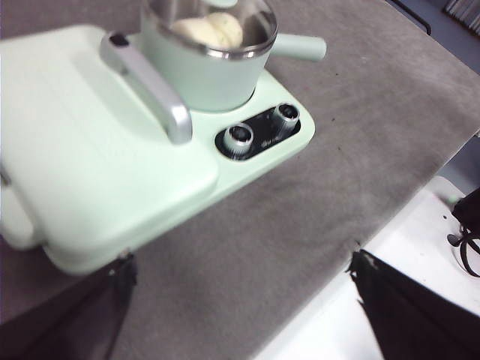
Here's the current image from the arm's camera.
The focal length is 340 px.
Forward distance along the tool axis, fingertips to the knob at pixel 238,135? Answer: The knob at pixel 238,135: 28 cm.
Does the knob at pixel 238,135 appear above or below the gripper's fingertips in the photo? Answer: The knob at pixel 238,135 appears above the gripper's fingertips in the photo.
